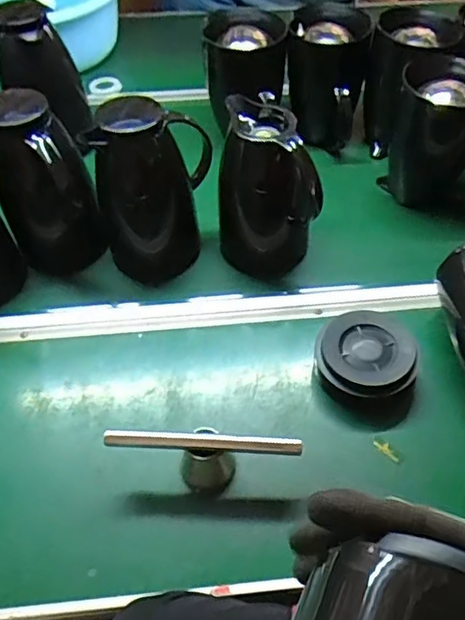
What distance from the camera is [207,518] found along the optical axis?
567mm

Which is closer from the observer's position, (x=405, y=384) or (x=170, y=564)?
(x=170, y=564)

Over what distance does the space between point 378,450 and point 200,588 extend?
0.800 feet

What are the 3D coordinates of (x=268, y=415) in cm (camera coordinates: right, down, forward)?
(4.2, 12.4, 63.8)

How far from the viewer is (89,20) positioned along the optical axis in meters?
1.232

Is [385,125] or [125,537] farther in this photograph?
[385,125]

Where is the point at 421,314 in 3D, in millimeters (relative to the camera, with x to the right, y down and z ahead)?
(251, 7, 722)

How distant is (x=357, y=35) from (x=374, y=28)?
0.098ft

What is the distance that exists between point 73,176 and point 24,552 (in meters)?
0.434

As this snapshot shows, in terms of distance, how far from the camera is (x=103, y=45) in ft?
4.183

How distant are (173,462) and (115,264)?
1.053 ft

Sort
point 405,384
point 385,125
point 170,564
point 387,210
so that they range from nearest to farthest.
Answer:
point 170,564, point 405,384, point 387,210, point 385,125

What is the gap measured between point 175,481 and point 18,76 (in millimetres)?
676

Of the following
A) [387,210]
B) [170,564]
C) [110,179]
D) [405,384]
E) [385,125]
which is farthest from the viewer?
[385,125]

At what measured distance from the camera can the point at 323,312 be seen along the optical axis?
0.740m

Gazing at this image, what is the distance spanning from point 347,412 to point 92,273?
1.331 ft

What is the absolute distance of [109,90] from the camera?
3.621ft

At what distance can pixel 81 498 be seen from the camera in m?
0.586

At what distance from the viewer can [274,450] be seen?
1.824ft

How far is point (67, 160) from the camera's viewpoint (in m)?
0.698

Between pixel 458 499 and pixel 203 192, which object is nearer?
pixel 458 499

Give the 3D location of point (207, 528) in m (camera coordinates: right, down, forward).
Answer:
(-0.026, 0.228, 0.561)

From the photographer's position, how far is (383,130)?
967mm
